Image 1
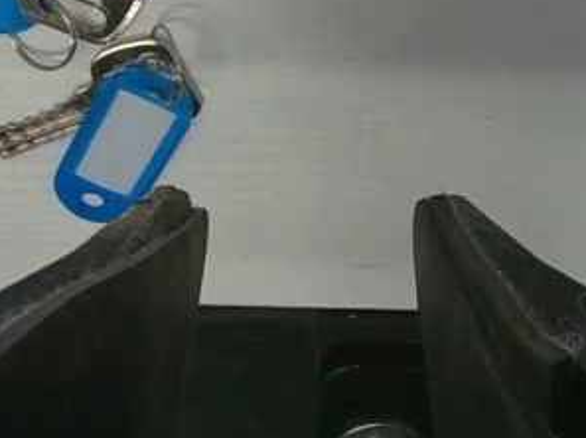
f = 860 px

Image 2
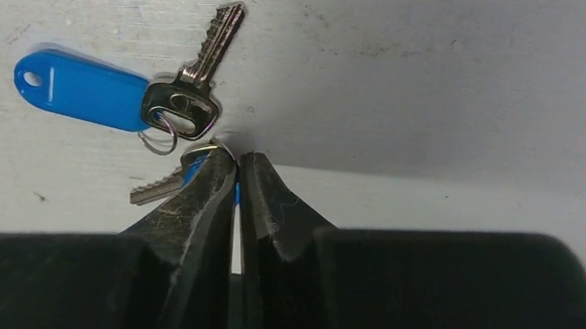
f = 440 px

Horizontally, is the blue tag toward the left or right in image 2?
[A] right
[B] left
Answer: B
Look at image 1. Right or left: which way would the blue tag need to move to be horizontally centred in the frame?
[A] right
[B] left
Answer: A
